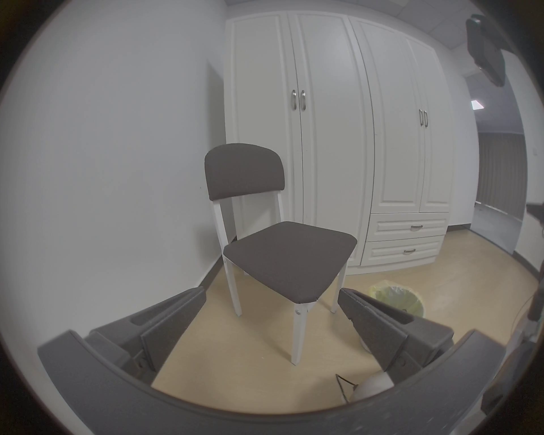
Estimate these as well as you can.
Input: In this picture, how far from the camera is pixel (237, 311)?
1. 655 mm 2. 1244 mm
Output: 1
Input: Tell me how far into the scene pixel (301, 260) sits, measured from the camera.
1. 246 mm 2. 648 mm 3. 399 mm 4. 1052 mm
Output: 3
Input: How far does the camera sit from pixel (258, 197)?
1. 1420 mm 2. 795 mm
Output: 2
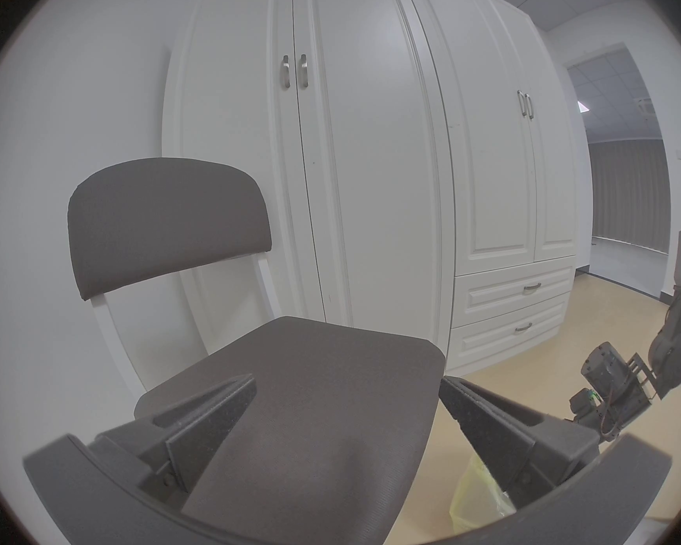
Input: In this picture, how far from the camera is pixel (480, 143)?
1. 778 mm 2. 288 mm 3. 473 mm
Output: 3
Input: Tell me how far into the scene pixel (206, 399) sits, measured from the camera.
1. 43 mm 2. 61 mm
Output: 2
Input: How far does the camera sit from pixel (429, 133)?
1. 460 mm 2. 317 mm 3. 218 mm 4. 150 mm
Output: 1
